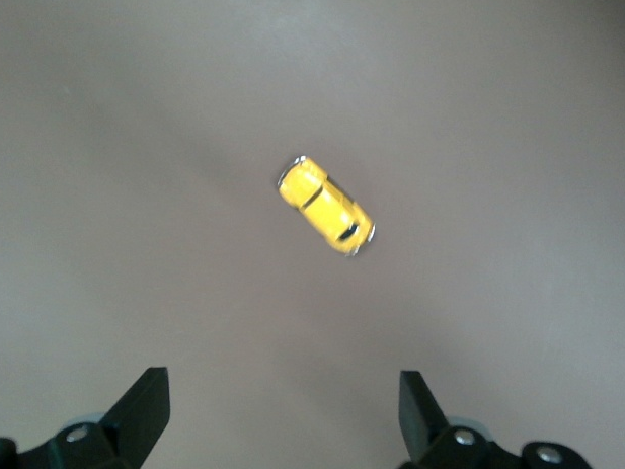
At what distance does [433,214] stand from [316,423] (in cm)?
27.8

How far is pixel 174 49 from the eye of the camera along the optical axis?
1.355 ft

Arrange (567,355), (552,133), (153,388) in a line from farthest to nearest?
(567,355), (552,133), (153,388)

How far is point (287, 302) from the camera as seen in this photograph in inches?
17.40

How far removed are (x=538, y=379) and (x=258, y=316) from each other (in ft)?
1.03

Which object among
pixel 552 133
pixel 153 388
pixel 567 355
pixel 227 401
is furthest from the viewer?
pixel 227 401

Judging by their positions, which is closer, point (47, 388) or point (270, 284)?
point (270, 284)

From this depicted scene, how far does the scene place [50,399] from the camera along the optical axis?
502mm

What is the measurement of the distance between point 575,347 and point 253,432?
37.5 centimetres

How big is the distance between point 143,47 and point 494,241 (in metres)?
0.42

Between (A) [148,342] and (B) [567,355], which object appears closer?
(B) [567,355]

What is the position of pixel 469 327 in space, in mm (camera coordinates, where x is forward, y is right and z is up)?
(421, 169, -101)

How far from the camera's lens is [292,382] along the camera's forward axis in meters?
0.46

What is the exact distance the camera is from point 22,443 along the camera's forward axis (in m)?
0.51

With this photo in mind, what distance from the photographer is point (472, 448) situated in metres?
0.10

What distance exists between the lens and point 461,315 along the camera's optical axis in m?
0.42

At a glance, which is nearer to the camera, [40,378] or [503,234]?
[503,234]

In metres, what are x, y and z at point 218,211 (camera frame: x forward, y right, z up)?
(0.435, -0.105, 0.026)

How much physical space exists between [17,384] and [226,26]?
0.51 meters

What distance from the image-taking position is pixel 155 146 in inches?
17.01

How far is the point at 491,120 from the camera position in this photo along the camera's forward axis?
15.20 inches

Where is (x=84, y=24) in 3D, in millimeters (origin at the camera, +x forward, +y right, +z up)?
(421, -246, 227)

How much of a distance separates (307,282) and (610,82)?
355 millimetres
